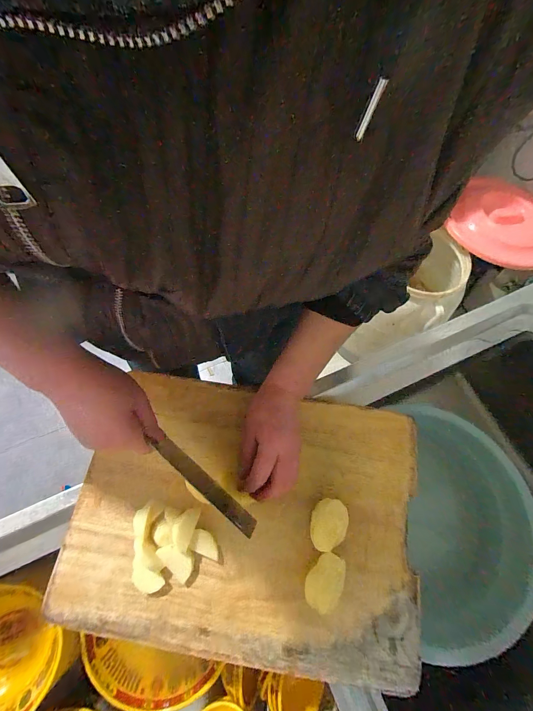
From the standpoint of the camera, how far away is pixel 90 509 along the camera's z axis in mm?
387

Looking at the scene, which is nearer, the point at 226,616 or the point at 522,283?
the point at 226,616

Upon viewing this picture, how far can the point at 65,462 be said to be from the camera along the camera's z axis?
4.171ft

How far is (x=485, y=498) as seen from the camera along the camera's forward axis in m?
0.553

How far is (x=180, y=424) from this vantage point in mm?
419

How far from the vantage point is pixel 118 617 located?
348 mm

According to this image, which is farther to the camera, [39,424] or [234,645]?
[39,424]

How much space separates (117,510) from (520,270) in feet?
3.937

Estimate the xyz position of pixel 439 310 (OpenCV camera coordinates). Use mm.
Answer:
(517, -135, 884)

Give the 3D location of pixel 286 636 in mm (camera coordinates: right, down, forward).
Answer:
(23, 327, 345)

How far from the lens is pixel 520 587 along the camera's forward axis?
1.582 ft

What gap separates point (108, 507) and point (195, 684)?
1.078 feet

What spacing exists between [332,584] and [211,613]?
0.487 feet

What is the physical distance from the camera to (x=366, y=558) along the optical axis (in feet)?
1.228

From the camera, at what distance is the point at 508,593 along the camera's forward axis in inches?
19.42

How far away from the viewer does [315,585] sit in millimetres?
348

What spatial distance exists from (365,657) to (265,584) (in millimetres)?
133

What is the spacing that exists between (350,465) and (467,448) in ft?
1.126

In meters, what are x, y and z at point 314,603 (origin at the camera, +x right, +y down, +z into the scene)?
(0.055, 0.284, 0.339)

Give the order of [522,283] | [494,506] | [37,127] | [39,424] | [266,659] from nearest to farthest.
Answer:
[37,127] → [266,659] → [494,506] → [522,283] → [39,424]

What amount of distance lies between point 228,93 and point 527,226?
1.118 meters

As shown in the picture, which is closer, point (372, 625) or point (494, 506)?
point (372, 625)

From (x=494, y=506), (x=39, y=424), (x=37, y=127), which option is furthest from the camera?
(x=39, y=424)
